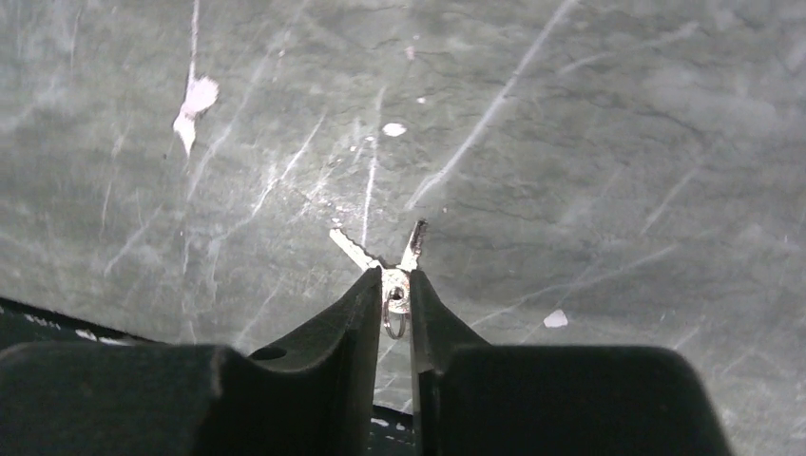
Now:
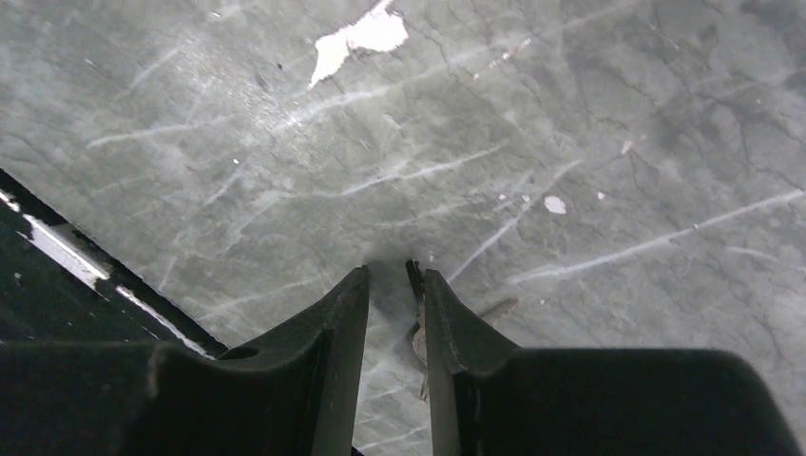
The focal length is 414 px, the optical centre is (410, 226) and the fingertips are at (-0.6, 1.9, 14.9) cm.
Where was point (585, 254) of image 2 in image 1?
[447, 151]
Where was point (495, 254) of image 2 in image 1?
[380, 193]
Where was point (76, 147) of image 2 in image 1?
[99, 280]
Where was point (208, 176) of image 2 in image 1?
[173, 253]
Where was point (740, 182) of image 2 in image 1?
[522, 14]
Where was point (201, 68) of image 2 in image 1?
[129, 186]
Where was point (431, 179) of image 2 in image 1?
[298, 168]
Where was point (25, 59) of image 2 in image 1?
[48, 243]
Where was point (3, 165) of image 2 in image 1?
[74, 314]
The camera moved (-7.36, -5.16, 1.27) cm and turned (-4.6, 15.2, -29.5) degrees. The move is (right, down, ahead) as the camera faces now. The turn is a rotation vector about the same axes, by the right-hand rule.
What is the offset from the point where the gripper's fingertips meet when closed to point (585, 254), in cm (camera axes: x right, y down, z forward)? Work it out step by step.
Match in image 1: (447, 151)
Lens distortion: small
Corrected for the turn = (447, 151) rotated by (4.6, -15.2, 29.5) degrees = (382, 118)
Parallax in x = 382 - 585 = -203 px
Pixels from centre = 382 - 410 = -28 px
Depth = (focal length * move right - pixels from centre * move ahead) / parallax = (414 * (-7.36) - (-28) * 1.27) / (-203) = (-3047.04 - (-35.56)) / (-203) = -3011.48 / (-203) = 14.8 cm
Right of the camera = (x - centre x) * depth / focal length = (585 - 410) * 14.8 / 414 = 6.3 cm
Down from the camera = (y - centre y) * depth / focal length = (254 - 226) * 14.8 / 414 = 1.0 cm
Offset = (right, down, depth) - fingertips = (6.3, 1.0, 14.8) - (-0.6, 1.9, 14.9) = (6.9, -0.9, -0.1) cm
Between the fingers? no
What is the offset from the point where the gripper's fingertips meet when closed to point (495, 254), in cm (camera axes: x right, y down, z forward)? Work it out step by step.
Match in image 1: (380, 193)
Lens distortion: small
Corrected for the turn = (380, 193) rotated by (4.6, -15.2, 29.5) degrees = (300, 118)
Parallax in x = 300 - 495 = -195 px
Pixels from centre = 300 - 410 = -110 px
Depth = (focal length * move right - pixels from centre * move ahead) / parallax = (414 * (-7.36) - (-110) * 1.27) / (-195) = (-3047.04 - (-139.7)) / (-195) = -2907.34 / (-195) = 14.9 cm
Right of the camera = (x - centre x) * depth / focal length = (495 - 410) * 14.9 / 414 = 3.1 cm
Down from the camera = (y - centre y) * depth / focal length = (254 - 226) * 14.9 / 414 = 1.0 cm
Offset = (right, down, depth) - fingertips = (3.1, 1.0, 14.9) - (-0.6, 1.9, 14.9) = (3.7, -0.9, 0.0) cm
Between the fingers? maybe
